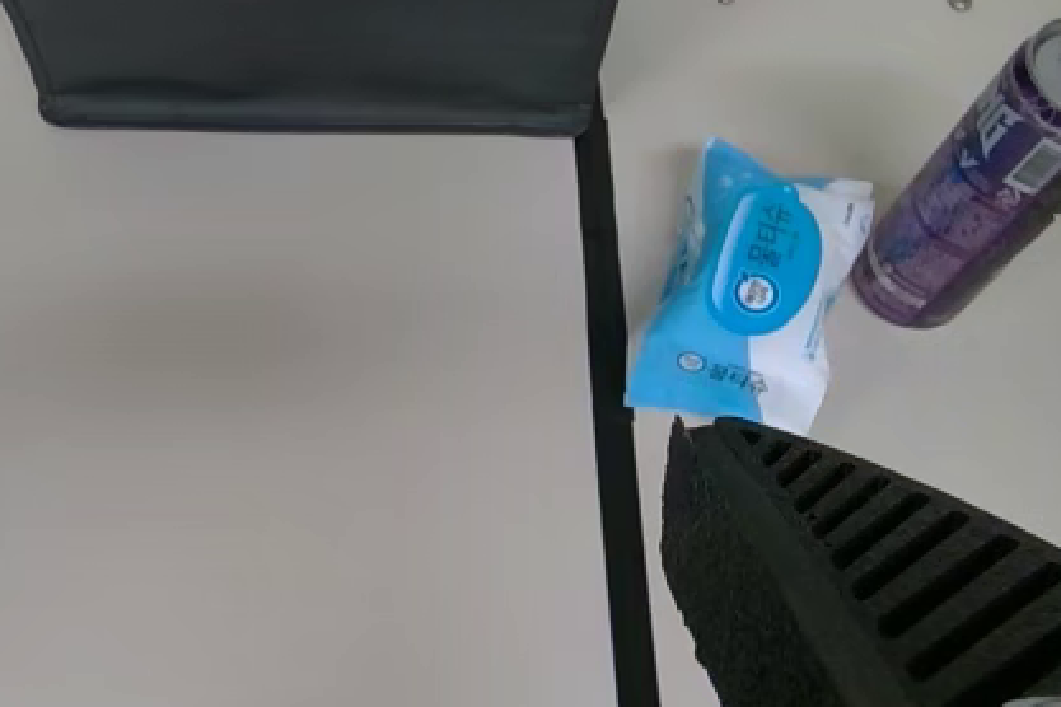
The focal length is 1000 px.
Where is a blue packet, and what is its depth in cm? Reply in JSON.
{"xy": [734, 347], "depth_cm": 43.4}
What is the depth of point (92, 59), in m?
0.502
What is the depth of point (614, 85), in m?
0.557
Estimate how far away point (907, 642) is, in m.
0.077
